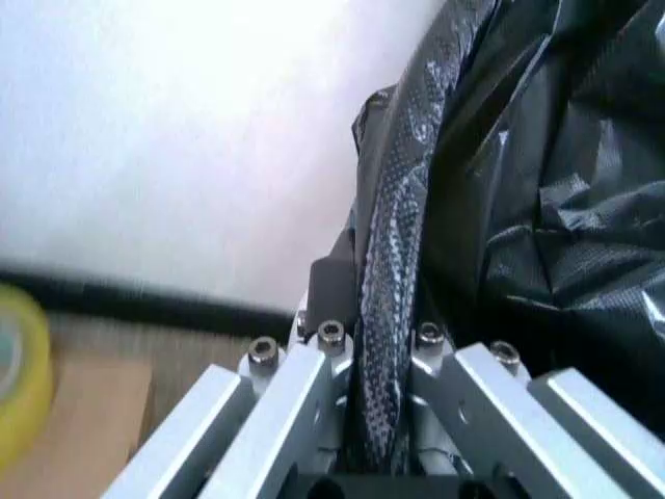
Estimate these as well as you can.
1. Is point 109,279 more remote from the camera than point 352,32?
Yes.
2. Distance of point 53,158 from the lens? Reply in plain English.
Looking through the camera, point 53,158 is about 11.8 inches away.
3. Now find how far point 109,279 is from point 88,334. Reply in plain English.
Between point 88,334 and point 109,279, the distance is 2.5 inches.
4. Tell me the distance from the camera to point 311,237. Reply in plain English.
From the lens, point 311,237 is about 16.0 inches away.
5. How far does the camera sit from point 88,334? Reply in plain English.
Measured from the camera, point 88,334 is 16.0 inches away.
6. For this image, determine the depth of point 165,137. Reply in plain English.
The estimated depth of point 165,137 from the camera is 12.2 inches.
7. Please tell me the depth of point 155,167 as seen from the camera. Reply in plain English.
The distance from the camera to point 155,167 comes out to 12.7 inches.
8. How distant is point 352,32 from point 165,137? Reply in plain English.
A string stretched from point 165,137 to point 352,32 would measure 7.2 inches.
